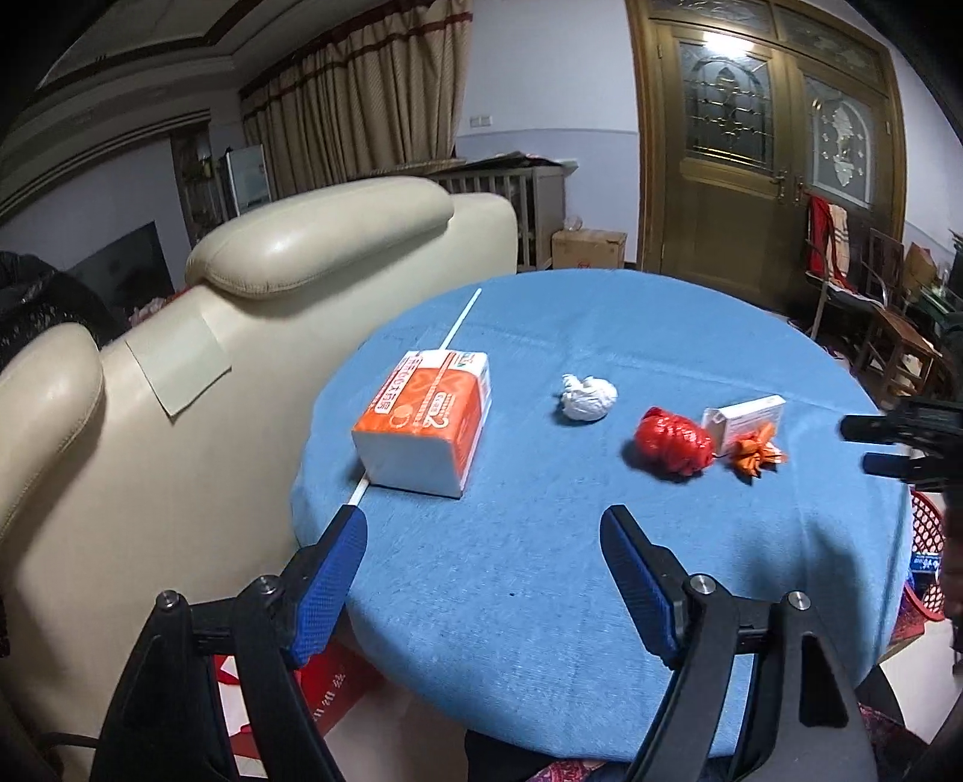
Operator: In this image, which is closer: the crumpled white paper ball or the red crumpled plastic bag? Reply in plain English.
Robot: The red crumpled plastic bag is closer.
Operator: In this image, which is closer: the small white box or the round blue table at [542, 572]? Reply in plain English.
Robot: The round blue table is closer.
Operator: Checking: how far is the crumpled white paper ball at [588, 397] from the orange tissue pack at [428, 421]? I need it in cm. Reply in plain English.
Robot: Straight line: 17.2 cm.
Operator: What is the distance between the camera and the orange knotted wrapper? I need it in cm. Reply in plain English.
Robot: It's roughly 30.0 cm from the lens.
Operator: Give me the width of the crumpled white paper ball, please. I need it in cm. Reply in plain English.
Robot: That'd be about 5.9 cm.
